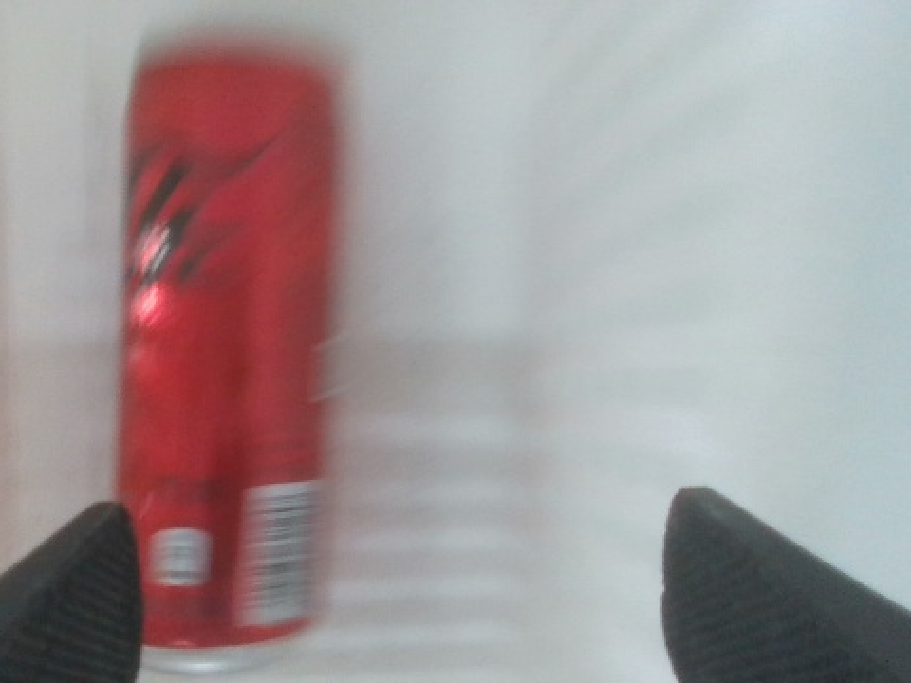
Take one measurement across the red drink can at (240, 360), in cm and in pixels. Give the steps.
True size ~ 4.8 cm
Opposite edges: (125, 356), (324, 363)
Apparent size = sqrt((324 - 125)**2 + (363 - 356)**2) = 199 px
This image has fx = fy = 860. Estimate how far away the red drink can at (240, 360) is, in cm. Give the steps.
Depth = focal length * true size / apparent size = 860 * 4.8 / 199 = 20.7 cm
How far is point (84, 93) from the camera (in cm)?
25.1
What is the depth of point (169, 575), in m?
0.19
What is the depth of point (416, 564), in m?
0.26
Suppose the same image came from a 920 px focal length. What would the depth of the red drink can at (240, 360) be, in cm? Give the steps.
Depth = focal length * true size / apparent size = 920 * 4.8 / 199 = 22.2 cm
